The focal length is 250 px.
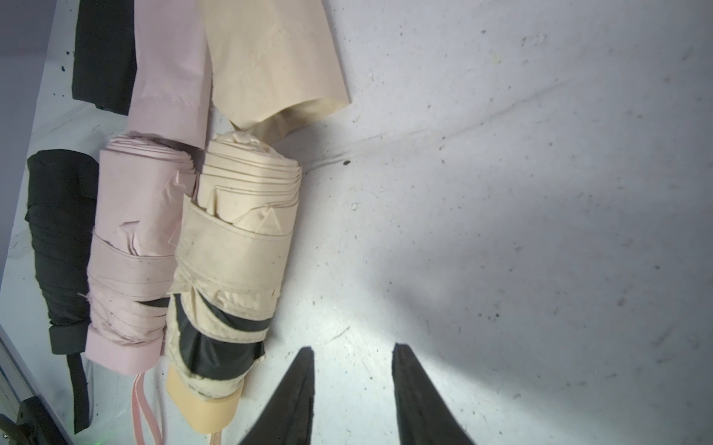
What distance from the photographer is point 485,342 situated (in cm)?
11.4

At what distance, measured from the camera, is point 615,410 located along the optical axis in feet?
0.315

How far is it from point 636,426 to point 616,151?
9.8cm

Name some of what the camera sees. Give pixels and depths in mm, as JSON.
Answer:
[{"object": "table", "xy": [501, 192], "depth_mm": 114}, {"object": "black umbrella", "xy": [57, 239], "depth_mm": 209}, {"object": "cream-yellow umbrella", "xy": [239, 239], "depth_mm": 122}, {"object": "pale pink umbrella", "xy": [130, 231], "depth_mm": 161}]

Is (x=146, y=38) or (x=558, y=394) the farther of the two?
(x=146, y=38)

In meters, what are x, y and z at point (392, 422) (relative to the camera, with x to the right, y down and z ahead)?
(0.021, 0.097, 0.128)

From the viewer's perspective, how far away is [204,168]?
13.1 cm

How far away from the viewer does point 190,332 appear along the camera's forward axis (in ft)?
0.416

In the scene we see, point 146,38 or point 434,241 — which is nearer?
point 434,241

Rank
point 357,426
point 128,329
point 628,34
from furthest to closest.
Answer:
point 128,329 → point 357,426 → point 628,34

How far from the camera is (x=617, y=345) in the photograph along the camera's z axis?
97 millimetres

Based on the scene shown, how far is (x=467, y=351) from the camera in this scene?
116 millimetres

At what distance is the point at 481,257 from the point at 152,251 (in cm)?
20.0

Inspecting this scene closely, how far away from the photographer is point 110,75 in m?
0.218

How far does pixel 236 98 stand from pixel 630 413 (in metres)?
0.226

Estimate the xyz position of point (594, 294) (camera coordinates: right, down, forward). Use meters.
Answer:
(0.097, 0.028, 0.100)

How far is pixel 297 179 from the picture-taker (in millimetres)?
131

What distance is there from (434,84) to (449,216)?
63mm
